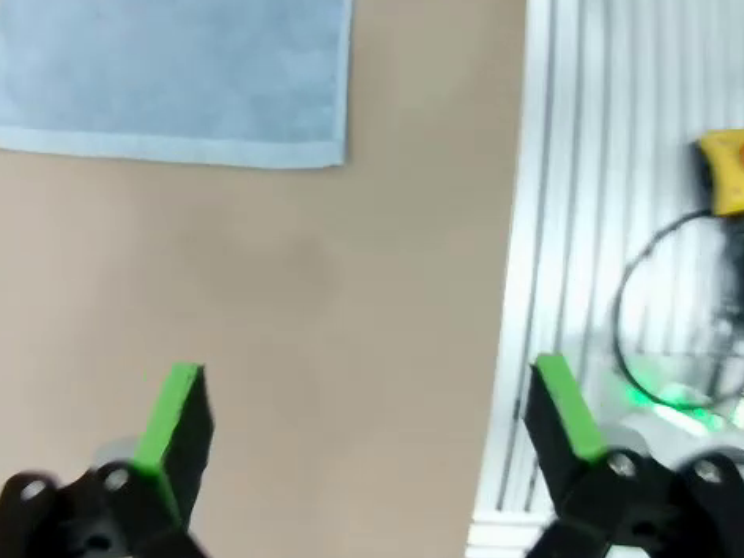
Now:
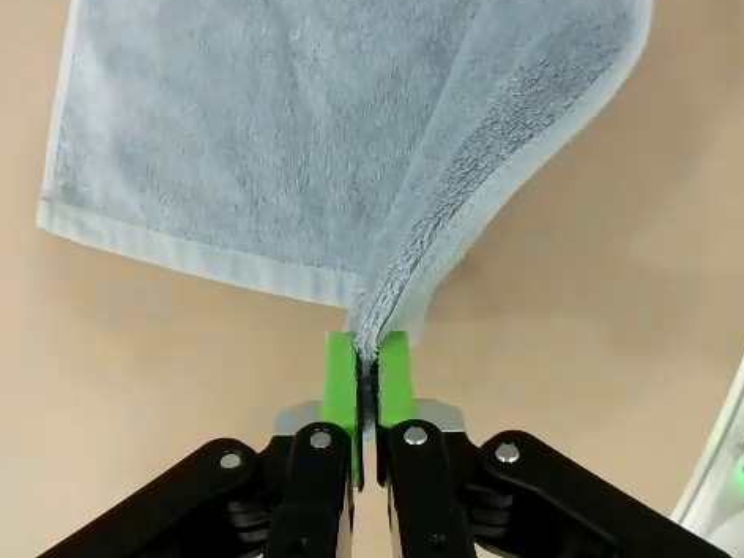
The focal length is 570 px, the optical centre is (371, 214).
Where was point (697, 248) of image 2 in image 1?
[452, 116]
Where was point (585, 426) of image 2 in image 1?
[396, 259]
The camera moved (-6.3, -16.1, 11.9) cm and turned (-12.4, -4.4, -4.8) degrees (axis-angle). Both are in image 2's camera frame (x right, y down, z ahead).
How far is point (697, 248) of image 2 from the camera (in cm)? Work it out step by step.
Match in image 1: (452, 116)
Lens distortion: too large to triangulate
Estimated depth: about 24.6 cm
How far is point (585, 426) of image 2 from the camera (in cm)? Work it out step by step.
Match in image 1: (396, 259)
Lens distortion: too large to triangulate
Estimated depth: about 26.8 cm
